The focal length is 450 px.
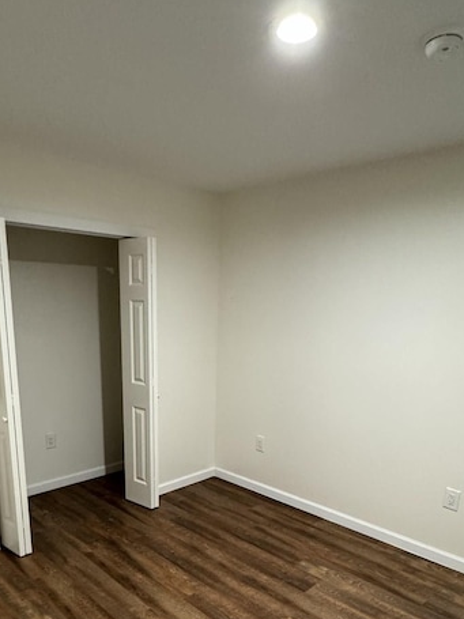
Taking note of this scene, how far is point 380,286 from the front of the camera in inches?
119

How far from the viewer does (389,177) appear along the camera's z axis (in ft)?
9.89

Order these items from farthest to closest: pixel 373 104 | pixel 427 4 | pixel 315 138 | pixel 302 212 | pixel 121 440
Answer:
pixel 121 440 > pixel 302 212 > pixel 315 138 > pixel 373 104 > pixel 427 4

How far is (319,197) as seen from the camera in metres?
3.37

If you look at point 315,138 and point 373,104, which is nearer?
point 373,104

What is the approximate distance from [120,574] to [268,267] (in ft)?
8.01

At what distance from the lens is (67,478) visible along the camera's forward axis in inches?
145

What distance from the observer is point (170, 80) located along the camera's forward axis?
2040 millimetres

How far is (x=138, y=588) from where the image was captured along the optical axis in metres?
2.23

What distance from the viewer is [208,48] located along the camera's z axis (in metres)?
1.80

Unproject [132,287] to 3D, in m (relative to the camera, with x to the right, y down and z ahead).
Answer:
(-0.72, -0.11, 3.33)

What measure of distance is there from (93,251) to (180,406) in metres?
1.49

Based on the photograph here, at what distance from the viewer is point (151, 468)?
3.22 meters

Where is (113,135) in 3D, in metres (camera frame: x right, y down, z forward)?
(-0.64, -0.88, 2.68)

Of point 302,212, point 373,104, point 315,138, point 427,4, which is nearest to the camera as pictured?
point 427,4

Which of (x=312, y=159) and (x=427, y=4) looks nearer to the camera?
(x=427, y=4)

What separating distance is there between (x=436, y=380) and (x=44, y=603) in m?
2.57

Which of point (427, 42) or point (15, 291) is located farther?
point (15, 291)

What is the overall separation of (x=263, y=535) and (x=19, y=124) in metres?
2.83

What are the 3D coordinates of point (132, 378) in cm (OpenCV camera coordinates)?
(-77, 56, 338)

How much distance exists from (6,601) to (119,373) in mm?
2240

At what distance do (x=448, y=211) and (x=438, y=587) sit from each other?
2.14 m

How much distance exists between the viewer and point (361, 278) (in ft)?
10.2
